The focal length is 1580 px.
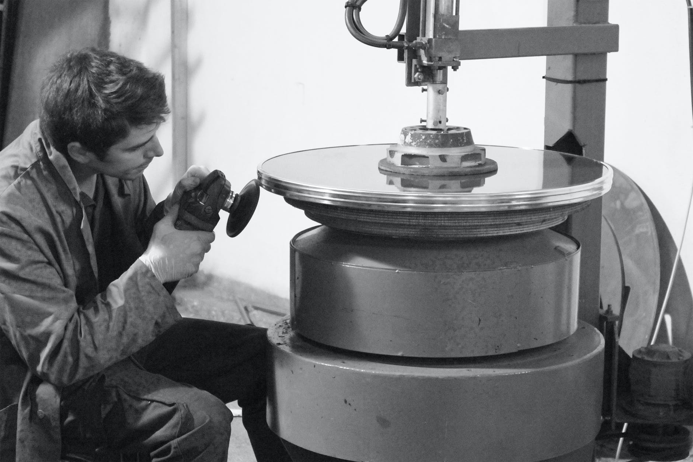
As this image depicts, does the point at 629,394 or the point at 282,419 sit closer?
the point at 282,419

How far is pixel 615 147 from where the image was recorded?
4.45 m

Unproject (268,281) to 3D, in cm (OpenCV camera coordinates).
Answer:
(-34, 22, 682)

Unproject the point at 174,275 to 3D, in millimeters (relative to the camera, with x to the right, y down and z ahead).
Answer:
(-308, 80, 2836)

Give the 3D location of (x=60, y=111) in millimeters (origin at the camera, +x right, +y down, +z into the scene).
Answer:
(-503, -210, 2781)

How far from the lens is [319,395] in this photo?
8.43 ft

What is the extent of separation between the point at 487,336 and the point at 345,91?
345 centimetres

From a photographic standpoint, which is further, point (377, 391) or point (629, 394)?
point (629, 394)

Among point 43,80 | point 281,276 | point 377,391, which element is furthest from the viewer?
point 281,276

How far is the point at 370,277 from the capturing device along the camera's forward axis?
2.49m

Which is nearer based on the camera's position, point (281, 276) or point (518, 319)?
point (518, 319)

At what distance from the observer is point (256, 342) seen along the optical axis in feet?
11.0

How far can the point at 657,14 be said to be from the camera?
413 cm

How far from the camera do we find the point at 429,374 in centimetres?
245

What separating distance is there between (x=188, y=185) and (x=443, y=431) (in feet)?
2.69

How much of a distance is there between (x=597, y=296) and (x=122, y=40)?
4.58 meters

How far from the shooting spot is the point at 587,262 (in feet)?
10.5

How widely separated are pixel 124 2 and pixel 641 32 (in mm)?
3611

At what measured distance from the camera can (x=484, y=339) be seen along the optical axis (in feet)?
8.19

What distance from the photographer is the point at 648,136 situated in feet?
14.1

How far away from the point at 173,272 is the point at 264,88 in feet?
12.2

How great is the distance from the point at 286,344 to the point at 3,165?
602 mm

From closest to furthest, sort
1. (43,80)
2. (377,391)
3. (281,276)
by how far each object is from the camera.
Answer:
(377,391) < (43,80) < (281,276)
